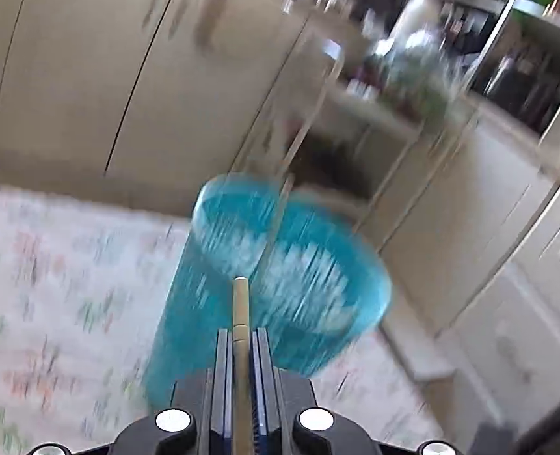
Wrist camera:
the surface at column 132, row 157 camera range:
111.1 cm.
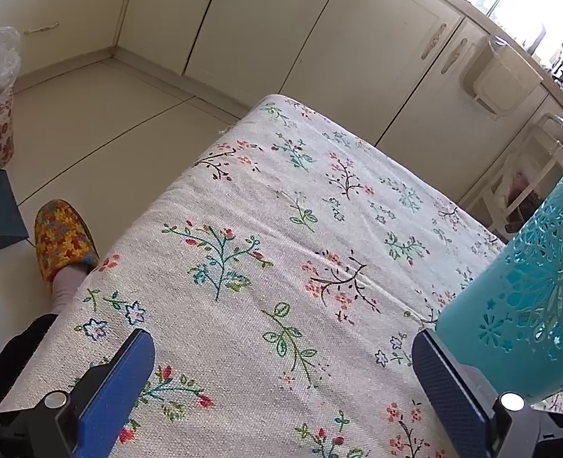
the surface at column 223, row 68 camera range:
102.8 cm.
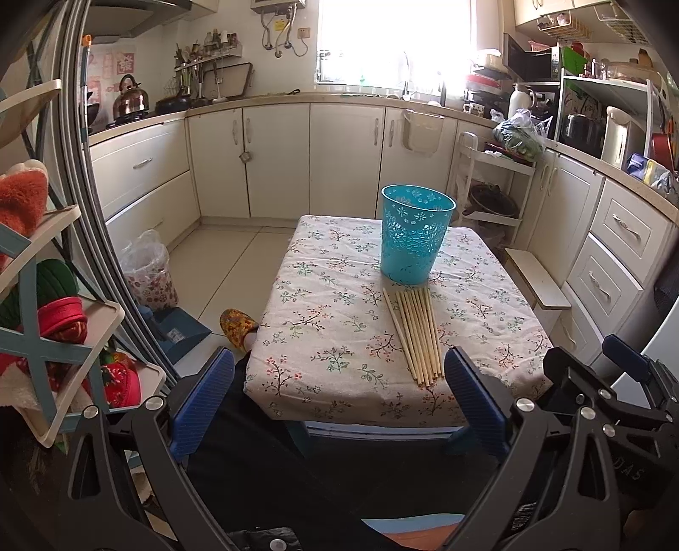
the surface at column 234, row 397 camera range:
31.1 cm.
